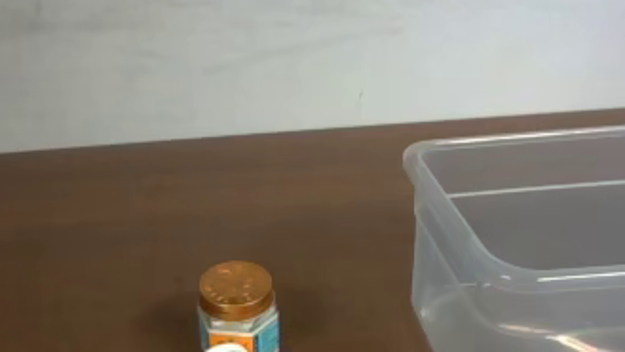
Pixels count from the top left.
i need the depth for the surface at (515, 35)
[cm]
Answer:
63.4 centimetres
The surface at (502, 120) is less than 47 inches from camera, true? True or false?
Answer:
true
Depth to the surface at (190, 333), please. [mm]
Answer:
357 millimetres
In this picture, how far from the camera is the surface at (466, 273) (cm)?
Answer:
26.3 centimetres
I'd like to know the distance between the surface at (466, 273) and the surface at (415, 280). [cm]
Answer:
10.9 centimetres
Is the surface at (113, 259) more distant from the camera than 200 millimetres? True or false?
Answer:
true
